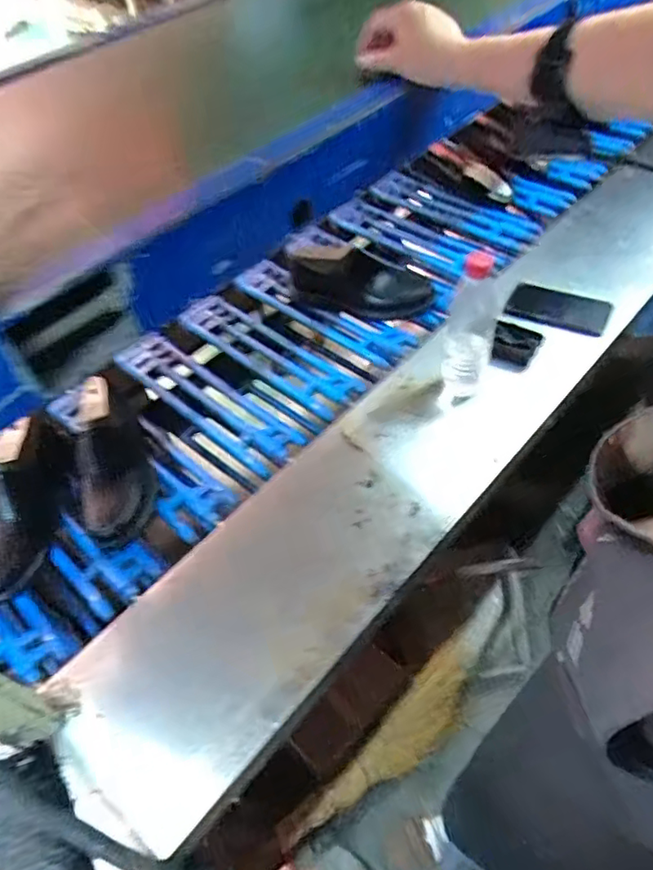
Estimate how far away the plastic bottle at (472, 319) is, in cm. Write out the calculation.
Edge pixels: (481, 250), (456, 405)
True size across the line of sight ≈ 24.5 cm
Apparent size = √((481 − 456)² + (405 − 250)²) = 157 px
Focal length ≈ 570 px
Distance from the camera = focal length × true size ÷ apparent size = 570 × 24.5 ÷ 157 = 88.9 cm
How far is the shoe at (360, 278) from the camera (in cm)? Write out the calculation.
Edge pixels: (287, 264), (434, 298)
True size across the line of sight ≈ 27.0 cm
Apparent size = √((434 − 287)² + (298 − 264)²) = 151 px
Distance from the camera = focal length × true size ÷ apparent size = 570 × 27.0 ÷ 151 = 101.9 cm
